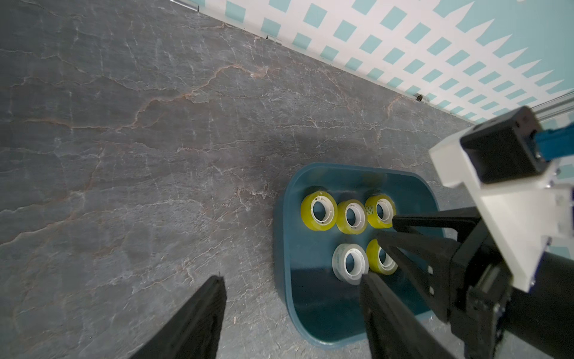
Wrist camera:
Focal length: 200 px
How far do I need to slide sideways to line up with the yellow tape roll at (381, 199)?
(a) left 0.148 m
(b) right 0.148 m
Answer: b
Range to the yellow tape roll at (381, 199)?
(a) 0.070 m
(b) 0.150 m
(c) 0.321 m
(d) 0.685 m
Answer: c
